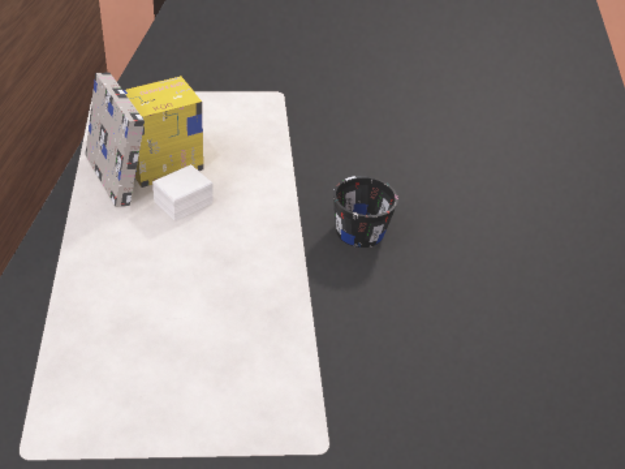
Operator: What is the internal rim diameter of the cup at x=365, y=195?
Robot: ~6.4 cm
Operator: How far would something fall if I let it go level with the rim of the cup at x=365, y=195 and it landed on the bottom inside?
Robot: ~4.9 cm
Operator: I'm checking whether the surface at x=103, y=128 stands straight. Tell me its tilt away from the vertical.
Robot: ~14 deg
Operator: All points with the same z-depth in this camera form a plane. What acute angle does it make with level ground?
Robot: ~48 deg
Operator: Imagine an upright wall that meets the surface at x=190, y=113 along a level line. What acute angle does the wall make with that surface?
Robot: ~0 deg
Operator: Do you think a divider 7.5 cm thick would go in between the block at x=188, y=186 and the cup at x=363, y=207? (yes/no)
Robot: Yes
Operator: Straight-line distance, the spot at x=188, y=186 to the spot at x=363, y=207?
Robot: ~20.4 cm
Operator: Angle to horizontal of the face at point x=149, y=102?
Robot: ~0 deg
